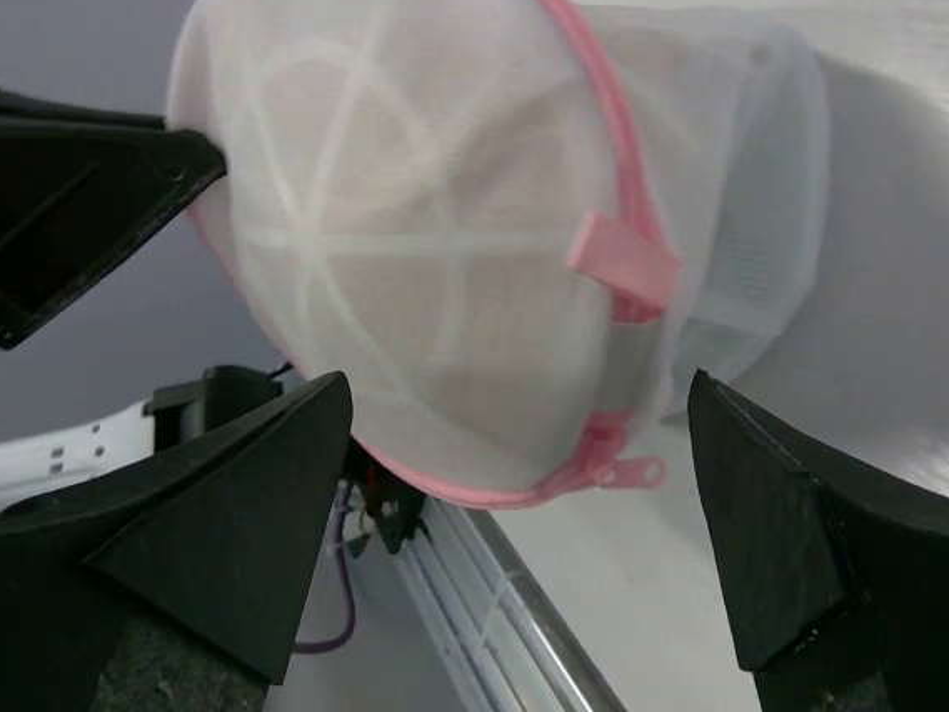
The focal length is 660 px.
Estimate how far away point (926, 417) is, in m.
0.19
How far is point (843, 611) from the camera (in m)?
0.07
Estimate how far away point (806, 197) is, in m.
0.23
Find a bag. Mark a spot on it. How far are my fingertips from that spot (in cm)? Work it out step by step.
Where the fingertips would meet: at (517, 390), depth ≈ 14.9 cm
Bag: at (487, 195), depth ≈ 12.5 cm
Ahead = object depth − fingertip depth = 12.5 − 14.9 = -2.4 cm
Right of the fingertips ≈ -0.5 cm
Down from the fingertips ≈ -4.0 cm
Total distance = √(ahead² + right² + down²) = √((-2.4)² + (-0.5)² + (-4.0)²) = 4.7 cm
